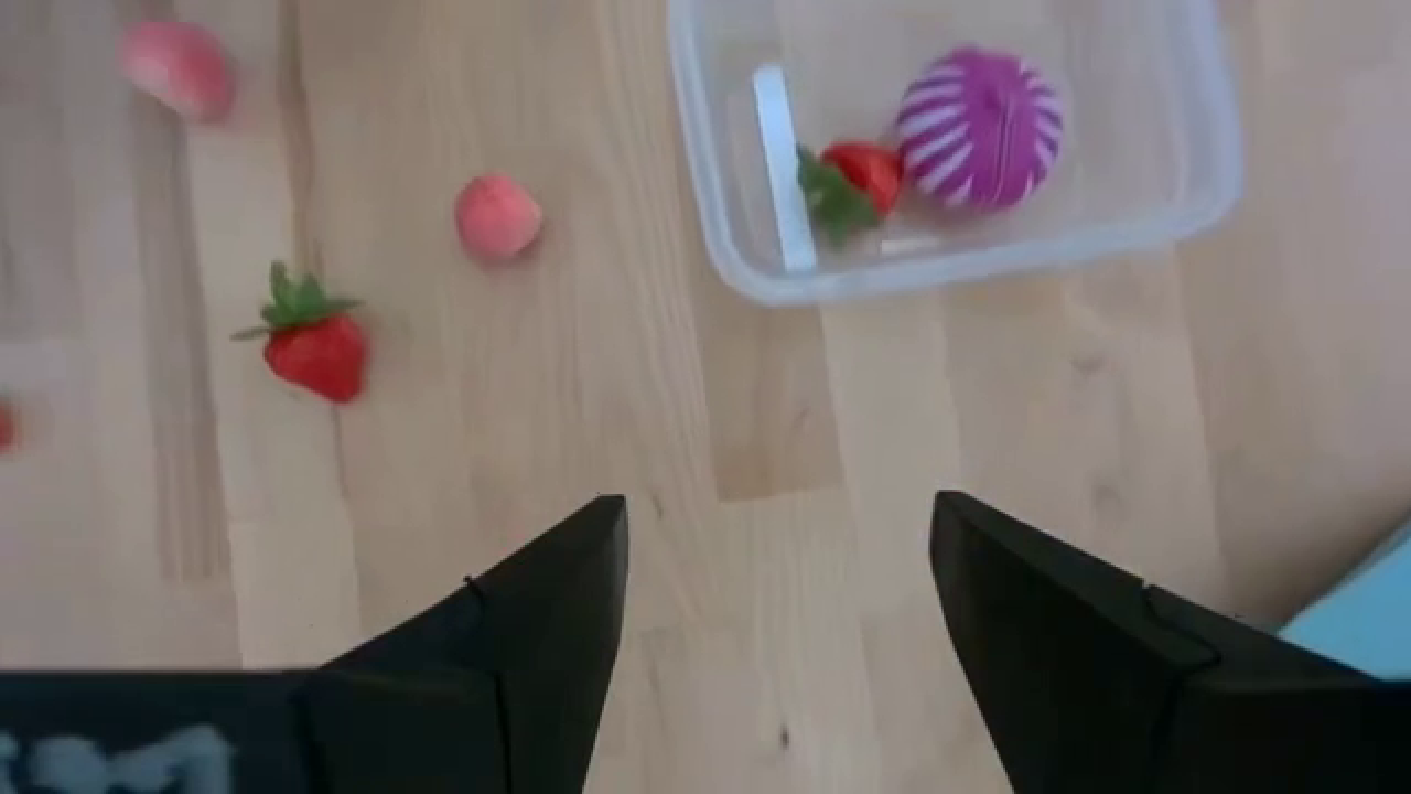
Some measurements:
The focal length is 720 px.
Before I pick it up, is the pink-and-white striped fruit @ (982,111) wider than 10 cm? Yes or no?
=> No.
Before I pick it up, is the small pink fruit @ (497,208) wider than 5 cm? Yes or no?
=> No.
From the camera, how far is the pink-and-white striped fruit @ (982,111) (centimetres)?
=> Looks like 23.4 cm.
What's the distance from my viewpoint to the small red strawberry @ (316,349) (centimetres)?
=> It's roughly 24.7 cm from the lens.
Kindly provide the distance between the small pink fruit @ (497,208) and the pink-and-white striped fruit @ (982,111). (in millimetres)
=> Around 168 mm.
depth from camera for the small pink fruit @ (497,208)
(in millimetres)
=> Somewhere near 250 mm.
